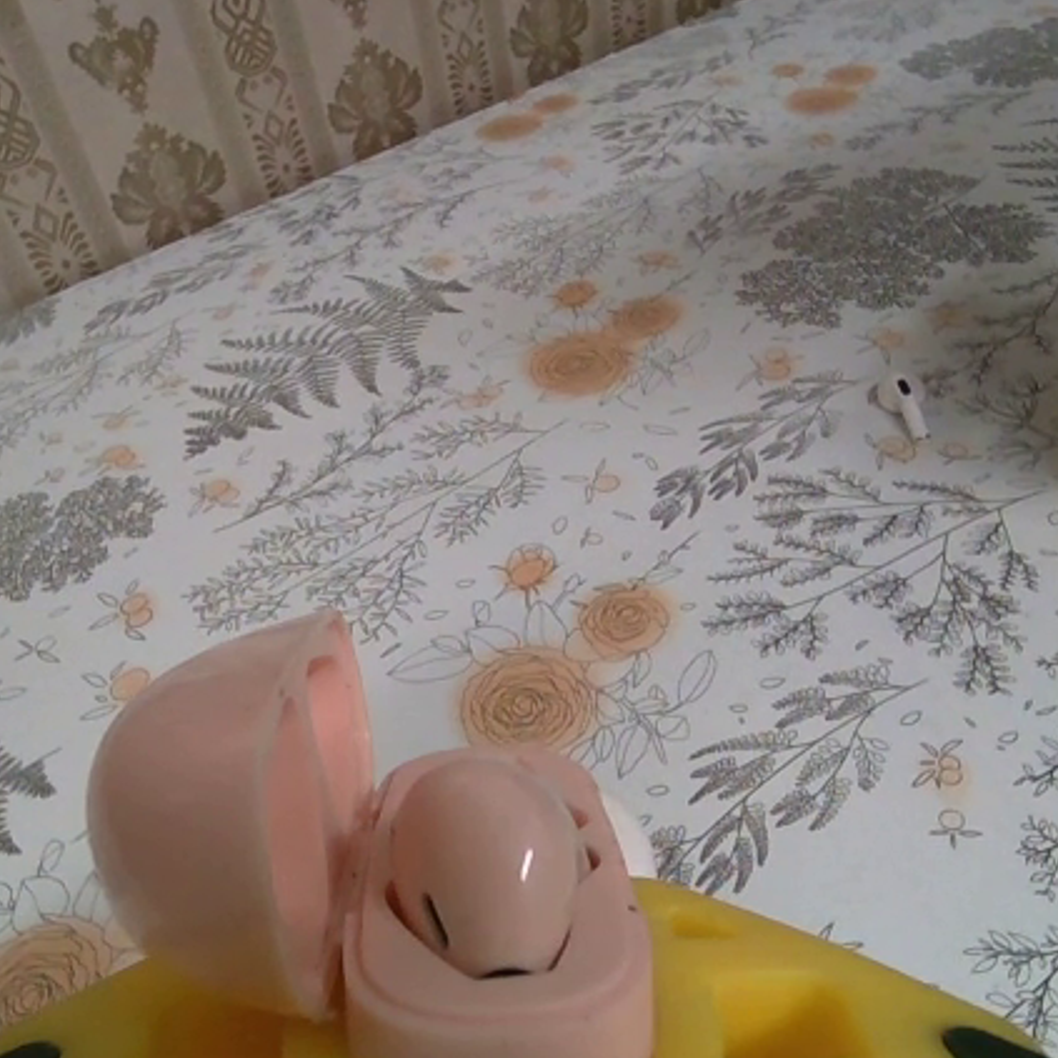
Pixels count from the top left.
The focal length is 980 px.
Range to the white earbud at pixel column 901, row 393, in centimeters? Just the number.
33.6
